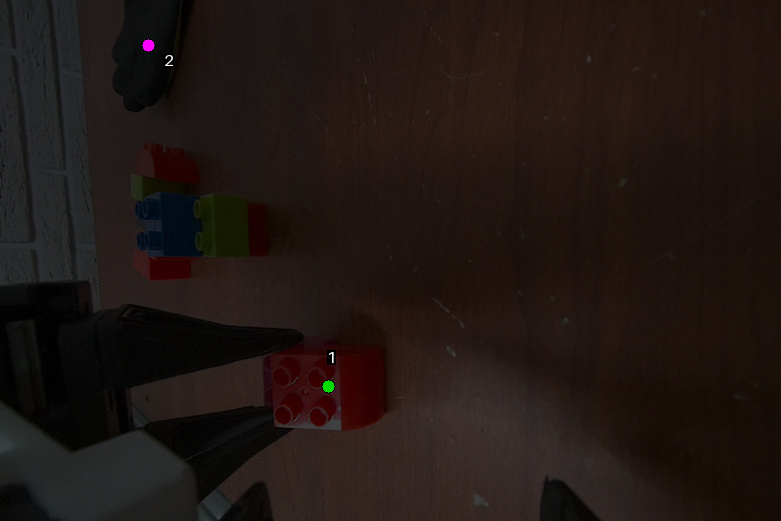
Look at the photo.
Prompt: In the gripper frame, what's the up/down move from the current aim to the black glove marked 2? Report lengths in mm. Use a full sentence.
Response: In the tool frame, the up-or-down offset from the tool line to the black glove marked 2 is 127 mm up.

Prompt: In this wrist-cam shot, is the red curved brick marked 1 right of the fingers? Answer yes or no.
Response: no

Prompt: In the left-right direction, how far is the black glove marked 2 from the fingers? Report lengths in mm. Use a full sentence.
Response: Compared with the fingertips, the black glove marked 2 sits off to the side by 205 mm to the left.

